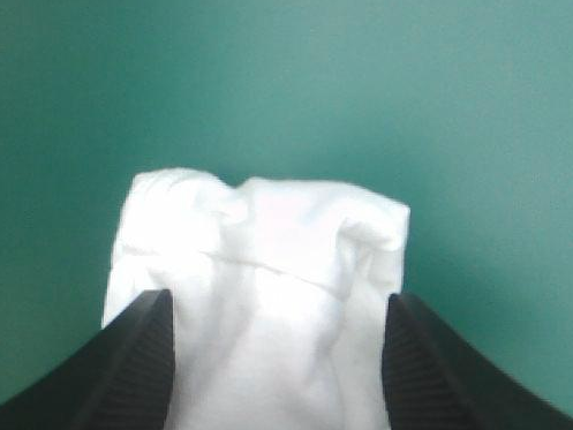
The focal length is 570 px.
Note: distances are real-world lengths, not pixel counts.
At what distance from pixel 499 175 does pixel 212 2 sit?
96 millimetres

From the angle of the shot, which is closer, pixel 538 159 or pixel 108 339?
pixel 108 339

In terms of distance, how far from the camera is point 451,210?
0.16m

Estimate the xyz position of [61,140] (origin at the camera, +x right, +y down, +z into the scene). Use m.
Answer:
(-0.070, -0.024, 0.177)

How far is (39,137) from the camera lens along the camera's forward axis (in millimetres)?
178

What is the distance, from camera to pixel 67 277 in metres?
0.18

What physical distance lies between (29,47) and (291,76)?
0.08 m

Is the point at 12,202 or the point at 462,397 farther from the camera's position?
the point at 12,202

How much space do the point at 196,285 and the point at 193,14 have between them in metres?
0.09

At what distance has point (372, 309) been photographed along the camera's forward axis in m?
0.13

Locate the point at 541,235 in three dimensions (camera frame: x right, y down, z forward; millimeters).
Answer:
(68, 5, 156)

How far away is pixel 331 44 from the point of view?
16.1 centimetres

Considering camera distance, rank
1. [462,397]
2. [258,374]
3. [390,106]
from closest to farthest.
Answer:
1. [462,397]
2. [258,374]
3. [390,106]

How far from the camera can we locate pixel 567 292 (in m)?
0.16

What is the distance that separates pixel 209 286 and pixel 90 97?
83 millimetres

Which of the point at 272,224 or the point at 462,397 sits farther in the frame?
the point at 272,224

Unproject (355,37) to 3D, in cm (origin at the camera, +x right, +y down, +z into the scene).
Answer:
(2.0, -5.0, 16.0)

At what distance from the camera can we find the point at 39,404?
78 mm

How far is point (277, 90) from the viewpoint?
0.16m

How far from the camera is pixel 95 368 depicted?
0.09 meters

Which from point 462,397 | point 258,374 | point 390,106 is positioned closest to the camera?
point 462,397

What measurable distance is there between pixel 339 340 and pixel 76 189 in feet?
0.32

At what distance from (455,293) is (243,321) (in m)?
0.07
